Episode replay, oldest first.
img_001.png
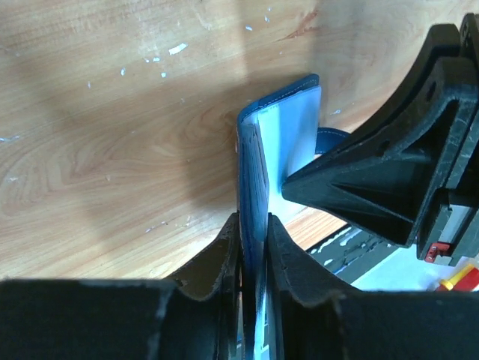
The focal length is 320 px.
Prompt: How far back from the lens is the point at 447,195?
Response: ~131 mm.

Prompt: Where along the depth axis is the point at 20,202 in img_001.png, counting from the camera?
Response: ~150 mm.

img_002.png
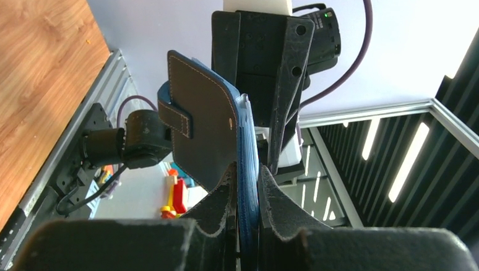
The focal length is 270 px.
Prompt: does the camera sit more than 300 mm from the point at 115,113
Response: Yes.

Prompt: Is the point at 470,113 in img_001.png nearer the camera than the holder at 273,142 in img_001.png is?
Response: Yes.

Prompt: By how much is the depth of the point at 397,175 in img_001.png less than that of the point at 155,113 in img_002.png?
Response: 305 mm.

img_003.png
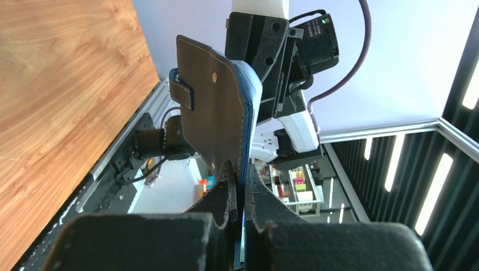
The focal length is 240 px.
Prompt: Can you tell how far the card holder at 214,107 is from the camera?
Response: ~140 mm.

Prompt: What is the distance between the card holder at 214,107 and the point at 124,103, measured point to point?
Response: ~454 mm.

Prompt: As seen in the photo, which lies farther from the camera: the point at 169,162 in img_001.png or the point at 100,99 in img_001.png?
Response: The point at 169,162 in img_001.png.

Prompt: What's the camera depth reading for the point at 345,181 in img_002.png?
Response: ~4160 mm.

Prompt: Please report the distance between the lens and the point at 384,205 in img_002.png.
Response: ~3388 mm.

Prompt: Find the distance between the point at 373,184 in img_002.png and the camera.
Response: ~3586 mm.

